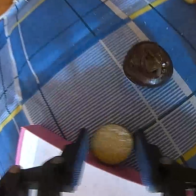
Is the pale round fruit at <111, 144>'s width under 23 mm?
no
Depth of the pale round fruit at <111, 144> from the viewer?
118 mm
